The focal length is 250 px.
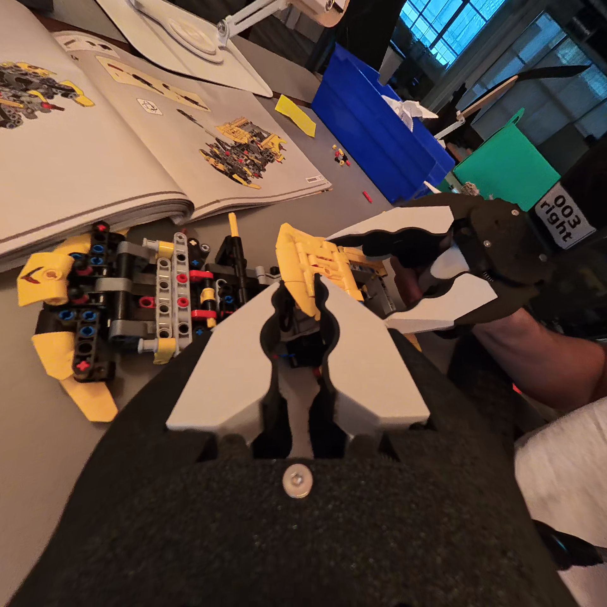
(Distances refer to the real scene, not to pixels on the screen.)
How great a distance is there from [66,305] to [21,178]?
0.082 meters

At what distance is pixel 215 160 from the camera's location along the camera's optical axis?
250 mm

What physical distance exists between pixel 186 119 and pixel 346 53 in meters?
0.420

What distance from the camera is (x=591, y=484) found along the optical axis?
9.08 inches

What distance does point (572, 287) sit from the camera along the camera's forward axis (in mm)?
979

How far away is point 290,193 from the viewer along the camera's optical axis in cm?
31.5

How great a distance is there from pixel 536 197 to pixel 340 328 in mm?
1468

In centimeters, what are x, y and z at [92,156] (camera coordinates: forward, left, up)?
(15.9, 13.2, 9.2)

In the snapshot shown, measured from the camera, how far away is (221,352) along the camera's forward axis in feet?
0.278

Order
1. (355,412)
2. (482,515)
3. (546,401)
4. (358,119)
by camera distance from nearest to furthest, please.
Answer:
1. (482,515)
2. (355,412)
3. (546,401)
4. (358,119)

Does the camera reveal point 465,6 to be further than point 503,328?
Yes

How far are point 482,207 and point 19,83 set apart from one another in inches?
12.71

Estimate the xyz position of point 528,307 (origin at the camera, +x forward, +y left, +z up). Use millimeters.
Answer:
(871, -769, -14)

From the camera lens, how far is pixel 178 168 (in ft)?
0.698

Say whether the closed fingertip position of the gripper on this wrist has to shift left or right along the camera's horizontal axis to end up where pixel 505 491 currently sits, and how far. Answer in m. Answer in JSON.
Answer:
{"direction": "right", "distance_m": 0.041}

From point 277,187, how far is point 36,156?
0.210m

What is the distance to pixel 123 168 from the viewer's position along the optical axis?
0.164 m

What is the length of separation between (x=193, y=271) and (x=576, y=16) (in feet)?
24.949

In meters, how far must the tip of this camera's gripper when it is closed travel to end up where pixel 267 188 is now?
0.186

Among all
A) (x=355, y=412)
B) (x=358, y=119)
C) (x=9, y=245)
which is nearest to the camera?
(x=355, y=412)

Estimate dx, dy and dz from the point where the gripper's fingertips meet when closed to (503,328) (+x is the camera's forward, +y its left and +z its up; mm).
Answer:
(132, -223, -42)

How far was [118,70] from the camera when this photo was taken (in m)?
0.224

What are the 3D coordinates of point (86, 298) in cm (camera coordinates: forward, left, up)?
(11.9, 10.2, 0.2)

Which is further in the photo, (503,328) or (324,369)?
(503,328)

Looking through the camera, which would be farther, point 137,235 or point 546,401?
point 546,401

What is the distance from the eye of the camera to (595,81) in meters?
4.336

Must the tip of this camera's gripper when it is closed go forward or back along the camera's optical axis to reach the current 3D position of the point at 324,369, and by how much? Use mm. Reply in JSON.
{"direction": "back", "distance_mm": 73}
